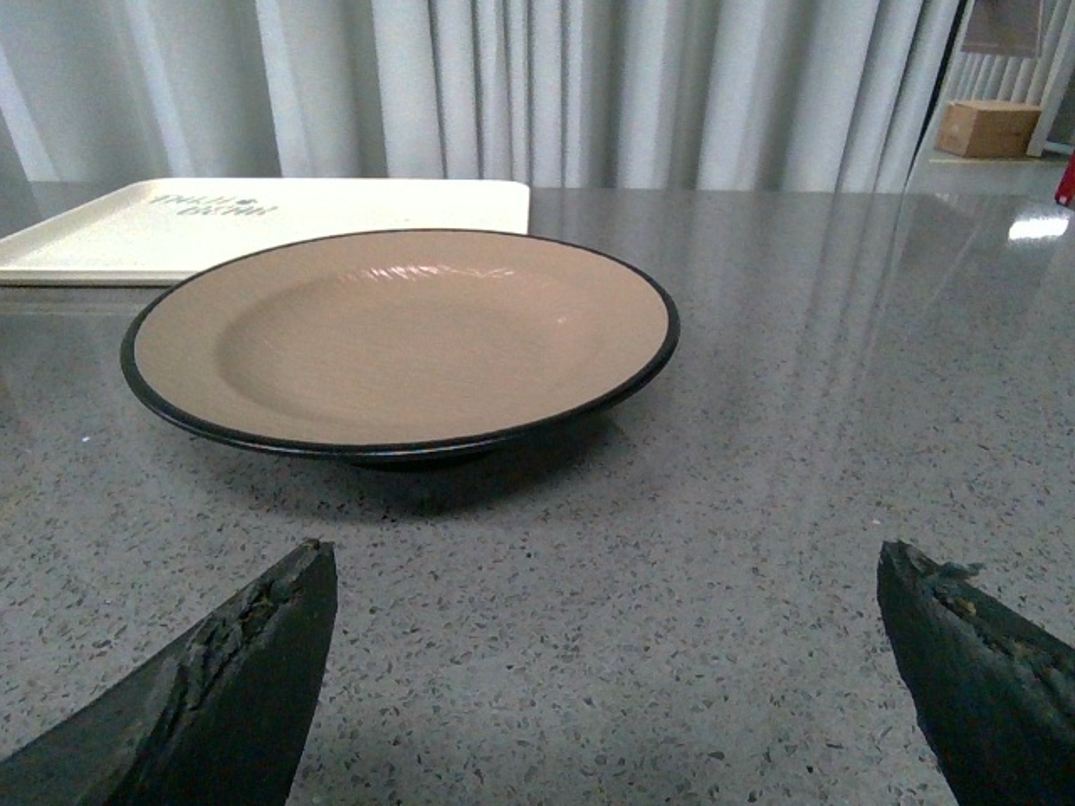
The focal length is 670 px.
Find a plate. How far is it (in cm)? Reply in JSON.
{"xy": [403, 328], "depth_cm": 33.1}
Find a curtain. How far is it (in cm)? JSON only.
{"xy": [553, 84], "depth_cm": 64.6}
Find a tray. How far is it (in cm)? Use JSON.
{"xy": [252, 227], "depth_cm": 55.7}
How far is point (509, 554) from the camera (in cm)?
22.2
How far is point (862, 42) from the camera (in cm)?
61.8
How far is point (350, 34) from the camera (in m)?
0.653
